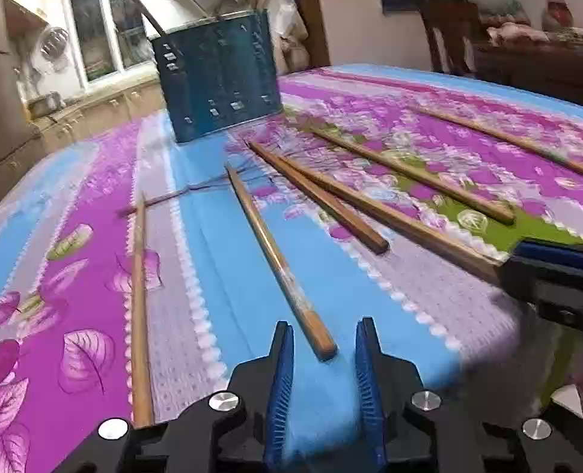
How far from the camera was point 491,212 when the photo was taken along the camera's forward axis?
0.181 m

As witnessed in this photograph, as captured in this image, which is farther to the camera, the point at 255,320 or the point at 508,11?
the point at 508,11

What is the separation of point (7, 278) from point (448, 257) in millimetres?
317

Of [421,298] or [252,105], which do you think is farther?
[252,105]

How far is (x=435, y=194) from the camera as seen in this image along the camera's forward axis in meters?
0.216

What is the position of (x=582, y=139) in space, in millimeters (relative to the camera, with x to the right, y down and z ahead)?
(263, -90, 253)

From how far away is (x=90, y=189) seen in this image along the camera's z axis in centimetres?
37.2

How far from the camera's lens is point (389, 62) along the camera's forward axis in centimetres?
172.0

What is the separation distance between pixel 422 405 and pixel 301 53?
5.778 ft

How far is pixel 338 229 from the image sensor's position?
0.663 feet

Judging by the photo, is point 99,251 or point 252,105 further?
point 252,105

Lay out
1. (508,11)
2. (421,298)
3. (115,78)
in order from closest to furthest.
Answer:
(421,298), (508,11), (115,78)

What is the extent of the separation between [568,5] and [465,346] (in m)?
2.357

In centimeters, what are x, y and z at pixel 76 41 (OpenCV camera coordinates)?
(-209.5, -182.6, 272.9)

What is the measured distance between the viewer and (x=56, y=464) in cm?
10.0

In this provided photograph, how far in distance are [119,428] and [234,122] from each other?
0.420m

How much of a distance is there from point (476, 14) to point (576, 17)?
2.043 ft

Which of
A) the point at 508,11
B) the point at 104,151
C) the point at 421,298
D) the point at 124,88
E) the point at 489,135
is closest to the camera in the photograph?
the point at 421,298

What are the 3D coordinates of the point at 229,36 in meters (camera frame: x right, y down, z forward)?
(-0.077, -0.235, 0.389)

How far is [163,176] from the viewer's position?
34.3 cm

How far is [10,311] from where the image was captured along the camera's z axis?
0.194 m

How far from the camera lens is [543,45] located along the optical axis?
0.892 metres

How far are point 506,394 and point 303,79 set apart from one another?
2.326 ft
